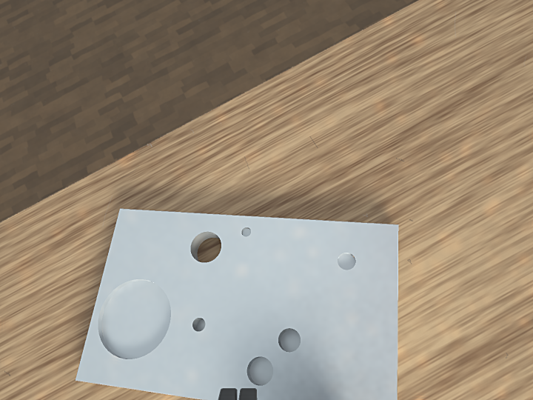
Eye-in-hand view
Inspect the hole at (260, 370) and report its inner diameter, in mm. approx. 16 millimeters
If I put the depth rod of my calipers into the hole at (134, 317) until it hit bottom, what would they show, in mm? approx. 5 millimeters
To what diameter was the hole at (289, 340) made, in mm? approx. 14 millimeters
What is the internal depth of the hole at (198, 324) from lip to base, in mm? approx. 9 millimeters
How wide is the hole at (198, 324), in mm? approx. 9 millimeters
